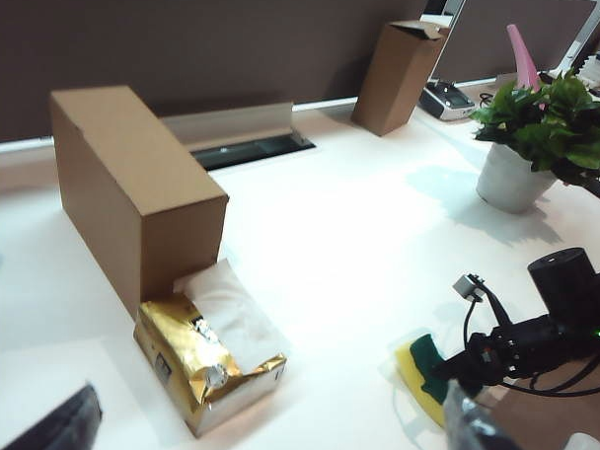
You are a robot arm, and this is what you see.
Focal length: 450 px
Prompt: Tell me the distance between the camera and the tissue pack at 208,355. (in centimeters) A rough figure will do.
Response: roughly 44 cm

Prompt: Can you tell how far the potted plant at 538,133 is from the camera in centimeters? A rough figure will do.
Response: roughly 80 cm

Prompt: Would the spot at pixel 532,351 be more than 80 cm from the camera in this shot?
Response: no

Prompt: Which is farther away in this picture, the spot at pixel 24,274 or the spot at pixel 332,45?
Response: the spot at pixel 332,45

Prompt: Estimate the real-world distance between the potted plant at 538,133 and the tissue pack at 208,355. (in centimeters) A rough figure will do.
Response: roughly 70 cm

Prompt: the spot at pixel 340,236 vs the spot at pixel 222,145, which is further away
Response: the spot at pixel 222,145

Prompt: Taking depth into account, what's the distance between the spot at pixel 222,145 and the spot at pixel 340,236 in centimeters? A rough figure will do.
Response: roughly 30 cm

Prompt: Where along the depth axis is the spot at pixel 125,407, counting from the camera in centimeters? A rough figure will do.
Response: roughly 44 cm

